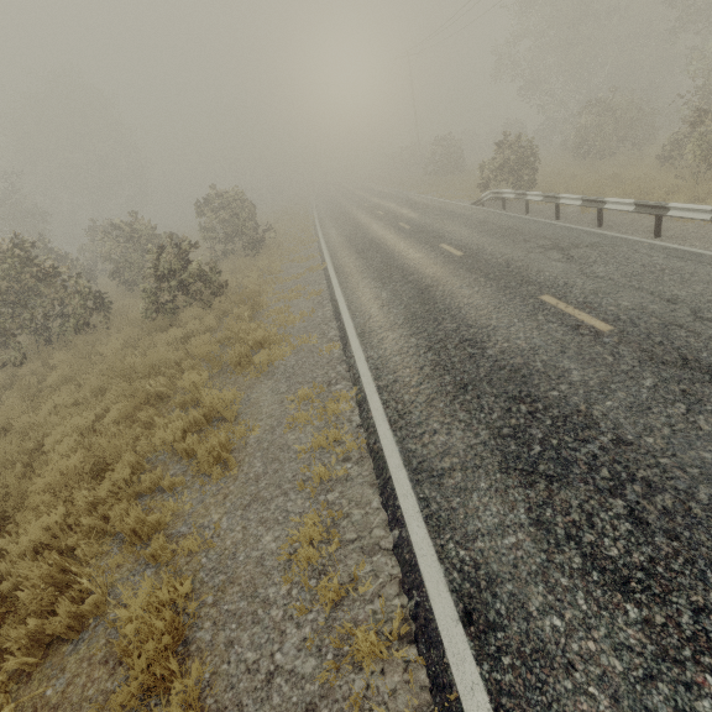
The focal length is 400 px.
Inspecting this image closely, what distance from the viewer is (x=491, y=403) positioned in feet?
16.4

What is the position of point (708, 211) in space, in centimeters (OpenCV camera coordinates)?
(716, -293, 772)

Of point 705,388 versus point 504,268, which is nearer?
point 705,388

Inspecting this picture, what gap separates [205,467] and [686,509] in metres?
5.07

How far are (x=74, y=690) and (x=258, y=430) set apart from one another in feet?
10.7

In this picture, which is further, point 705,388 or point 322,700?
point 705,388

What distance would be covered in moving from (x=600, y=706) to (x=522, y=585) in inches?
30.4

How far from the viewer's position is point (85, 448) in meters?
6.86

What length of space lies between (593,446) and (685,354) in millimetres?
2148

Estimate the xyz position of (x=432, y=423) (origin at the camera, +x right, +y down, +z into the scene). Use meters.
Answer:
(0.96, 0.84, 4.99)

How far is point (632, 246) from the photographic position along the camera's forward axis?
28.7 feet

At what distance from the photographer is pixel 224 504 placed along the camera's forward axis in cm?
490

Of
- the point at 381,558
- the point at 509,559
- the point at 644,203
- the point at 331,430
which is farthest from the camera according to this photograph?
the point at 644,203

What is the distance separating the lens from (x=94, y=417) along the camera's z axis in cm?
723

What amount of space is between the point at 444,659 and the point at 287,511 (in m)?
2.25

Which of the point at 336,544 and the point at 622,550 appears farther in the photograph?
the point at 336,544

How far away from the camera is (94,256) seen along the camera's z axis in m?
25.0

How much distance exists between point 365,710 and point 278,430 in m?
3.66

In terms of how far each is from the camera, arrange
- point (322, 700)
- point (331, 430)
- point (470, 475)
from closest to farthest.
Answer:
1. point (322, 700)
2. point (470, 475)
3. point (331, 430)

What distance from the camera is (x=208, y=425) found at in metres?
6.54

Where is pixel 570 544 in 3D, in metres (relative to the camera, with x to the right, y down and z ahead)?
(1.73, 1.51, 3.21)
